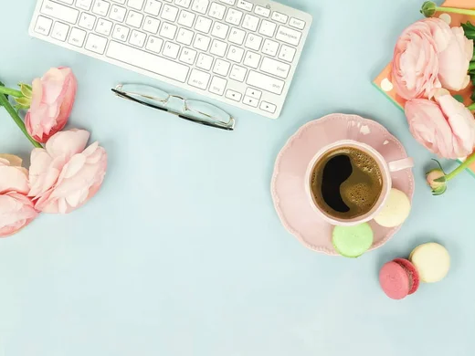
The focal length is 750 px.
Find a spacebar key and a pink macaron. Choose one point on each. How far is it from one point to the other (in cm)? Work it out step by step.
Spacebar key: pixel (147, 61), depth ≈ 80.5 cm
Pink macaron: pixel (399, 278), depth ≈ 79.4 cm
Offset in the image plane ≈ 35.6 cm
Depth offset = 80.5 - 79.4 = 1.1 cm
Total distance = sqrt(offset in the image plane^2 + depth offset^2) = sqrt(35.6^2 + 1.1^2) = 35.6 cm
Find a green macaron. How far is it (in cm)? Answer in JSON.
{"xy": [353, 240], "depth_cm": 78.7}
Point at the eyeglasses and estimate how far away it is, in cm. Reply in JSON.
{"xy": [184, 112], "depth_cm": 82.1}
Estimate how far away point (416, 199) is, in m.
0.823
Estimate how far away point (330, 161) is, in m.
0.792
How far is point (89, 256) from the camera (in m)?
0.829
